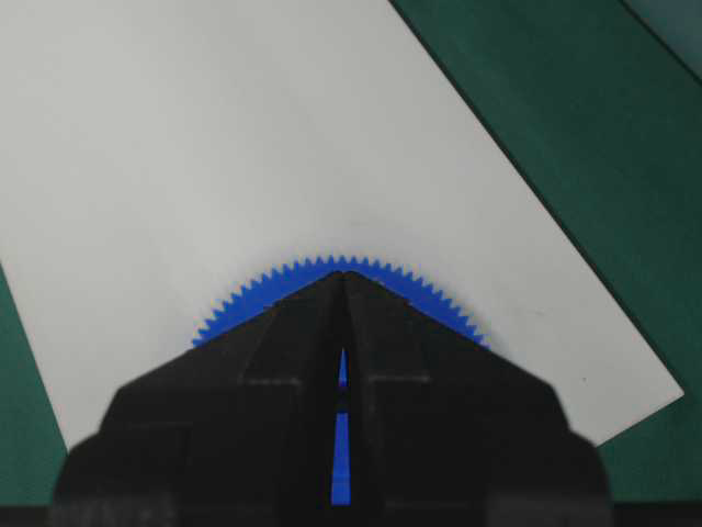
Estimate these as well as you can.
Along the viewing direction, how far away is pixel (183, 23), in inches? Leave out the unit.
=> 15.0
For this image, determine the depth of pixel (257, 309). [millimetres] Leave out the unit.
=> 290
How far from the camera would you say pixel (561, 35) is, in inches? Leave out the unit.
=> 14.0
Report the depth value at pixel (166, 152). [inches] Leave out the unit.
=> 13.6
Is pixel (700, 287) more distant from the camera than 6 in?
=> Yes.
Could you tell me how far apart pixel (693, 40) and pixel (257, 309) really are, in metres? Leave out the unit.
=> 0.251
